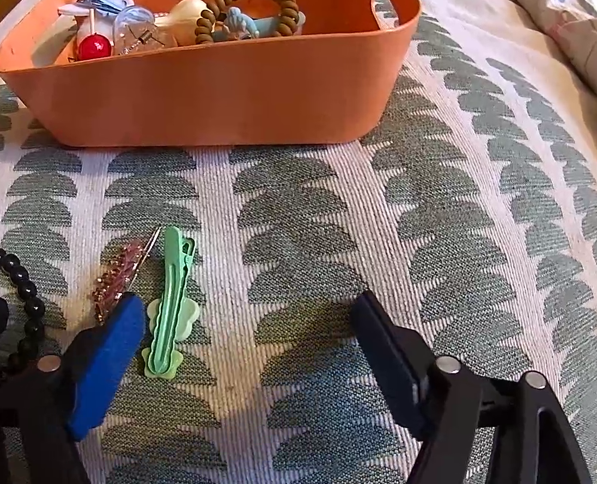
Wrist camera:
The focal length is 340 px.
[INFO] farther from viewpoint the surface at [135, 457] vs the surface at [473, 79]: the surface at [473, 79]
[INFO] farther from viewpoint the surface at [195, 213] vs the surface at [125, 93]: the surface at [195, 213]
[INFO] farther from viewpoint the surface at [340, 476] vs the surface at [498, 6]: the surface at [498, 6]
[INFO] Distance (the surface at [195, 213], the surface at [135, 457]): 10.7 cm
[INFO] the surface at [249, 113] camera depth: 12.4 cm
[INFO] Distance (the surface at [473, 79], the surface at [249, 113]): 14.8 cm
